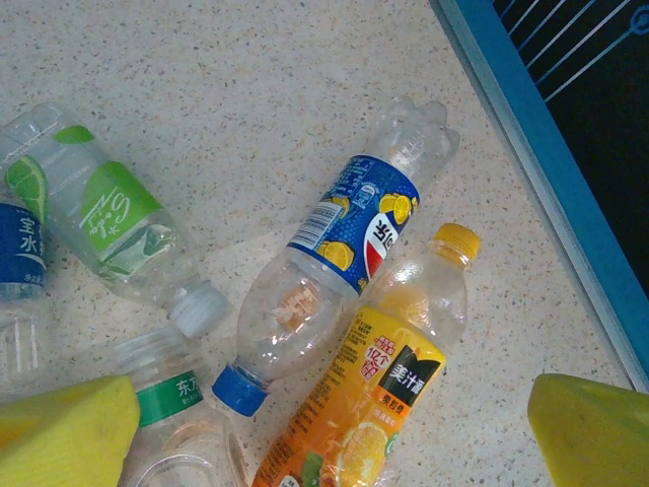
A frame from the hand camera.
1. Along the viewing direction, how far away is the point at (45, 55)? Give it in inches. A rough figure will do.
12
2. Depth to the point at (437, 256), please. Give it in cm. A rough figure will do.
26
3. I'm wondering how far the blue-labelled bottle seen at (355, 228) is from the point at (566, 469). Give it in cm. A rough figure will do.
17
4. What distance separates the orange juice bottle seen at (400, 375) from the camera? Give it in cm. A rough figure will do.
22
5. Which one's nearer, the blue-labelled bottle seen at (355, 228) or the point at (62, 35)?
blue-labelled bottle seen at (355, 228)
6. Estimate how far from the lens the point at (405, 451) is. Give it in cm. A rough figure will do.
27
